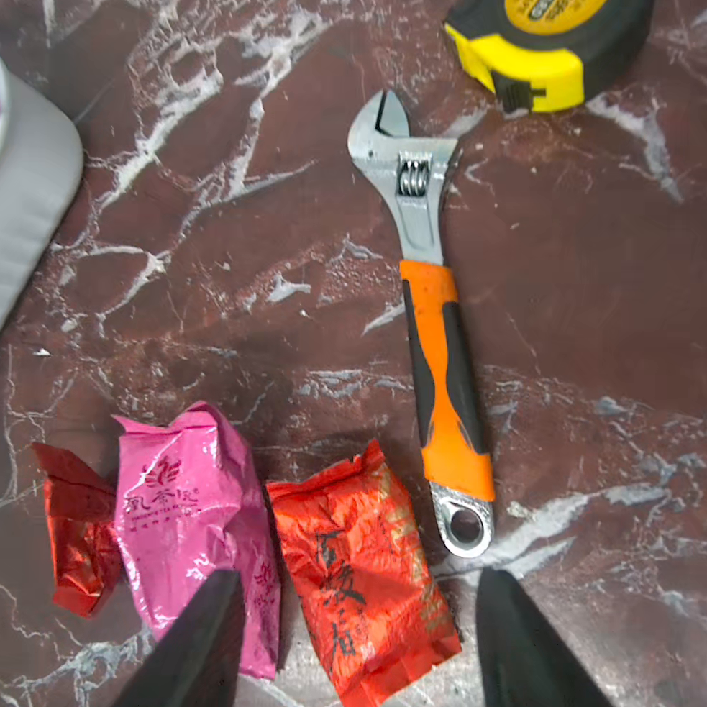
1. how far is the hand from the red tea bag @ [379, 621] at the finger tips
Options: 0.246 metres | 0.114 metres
0.114 metres
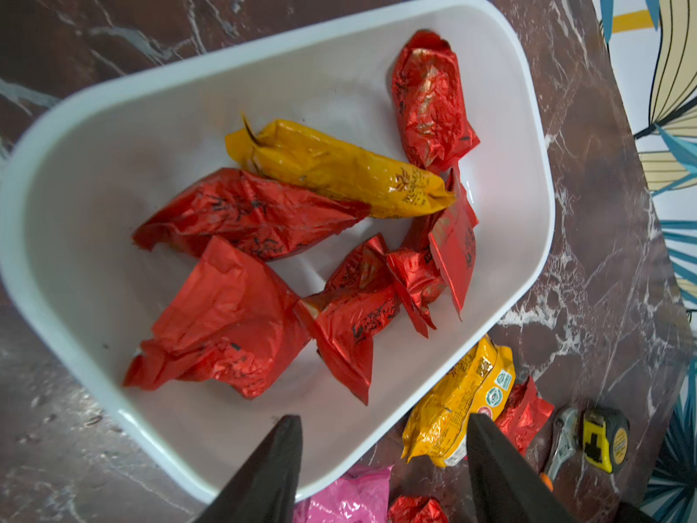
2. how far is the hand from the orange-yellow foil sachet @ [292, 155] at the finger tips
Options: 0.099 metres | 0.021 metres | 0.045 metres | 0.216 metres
0.099 metres
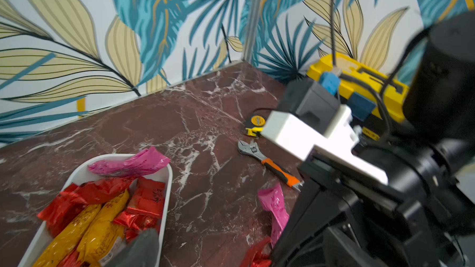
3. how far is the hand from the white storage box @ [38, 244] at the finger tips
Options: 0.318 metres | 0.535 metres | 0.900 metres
0.318 metres
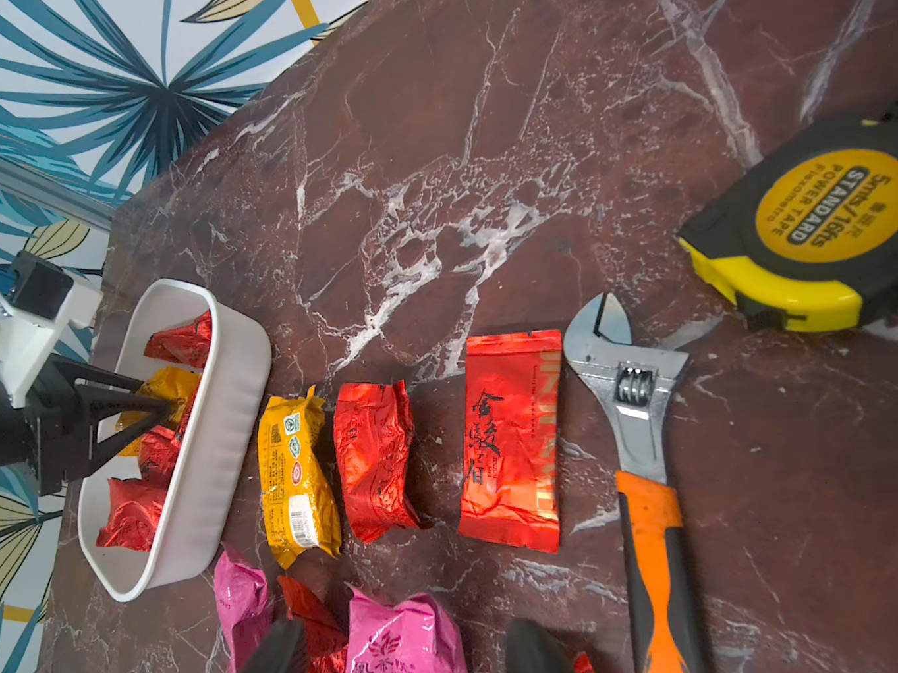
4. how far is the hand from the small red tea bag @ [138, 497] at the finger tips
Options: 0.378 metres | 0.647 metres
0.378 metres
